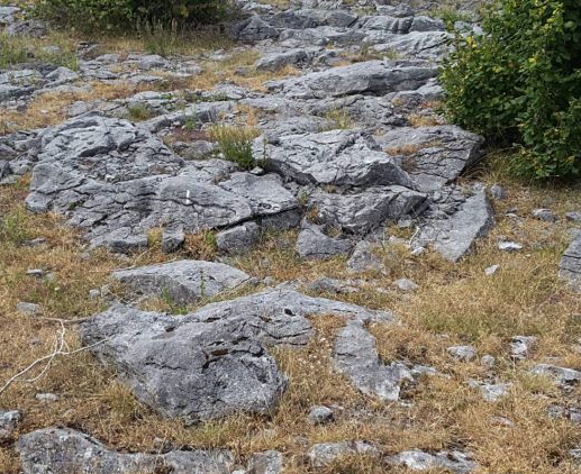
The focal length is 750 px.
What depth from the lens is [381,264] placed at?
20.2ft

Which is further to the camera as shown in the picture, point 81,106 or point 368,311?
point 81,106

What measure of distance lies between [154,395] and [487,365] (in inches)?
81.1

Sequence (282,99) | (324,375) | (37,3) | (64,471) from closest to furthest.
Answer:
1. (64,471)
2. (324,375)
3. (282,99)
4. (37,3)

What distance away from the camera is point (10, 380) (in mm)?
4372

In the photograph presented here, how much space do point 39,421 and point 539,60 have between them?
215 inches

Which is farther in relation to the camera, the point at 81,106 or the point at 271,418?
the point at 81,106

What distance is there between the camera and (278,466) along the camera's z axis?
367cm

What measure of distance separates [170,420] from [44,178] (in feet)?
14.4

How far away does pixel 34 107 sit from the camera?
33.4ft

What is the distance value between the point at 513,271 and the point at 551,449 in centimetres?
227

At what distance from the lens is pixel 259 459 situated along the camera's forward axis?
374cm

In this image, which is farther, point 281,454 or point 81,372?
point 81,372

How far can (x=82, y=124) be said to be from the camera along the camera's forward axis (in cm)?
880

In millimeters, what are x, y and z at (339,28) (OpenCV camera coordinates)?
(923, -3911, 14605)

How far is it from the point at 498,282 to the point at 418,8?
1179cm

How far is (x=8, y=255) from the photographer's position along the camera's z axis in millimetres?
6177

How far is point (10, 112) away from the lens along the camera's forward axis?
999cm

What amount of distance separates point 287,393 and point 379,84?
678 centimetres

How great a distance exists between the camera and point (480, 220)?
674 centimetres

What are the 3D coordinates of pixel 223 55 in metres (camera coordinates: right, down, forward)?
(-1.17, -3.09, 13.15)

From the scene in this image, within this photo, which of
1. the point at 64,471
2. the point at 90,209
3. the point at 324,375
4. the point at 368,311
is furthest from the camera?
the point at 90,209

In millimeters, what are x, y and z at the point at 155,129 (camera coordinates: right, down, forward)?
(-1612, -1265, 9005)
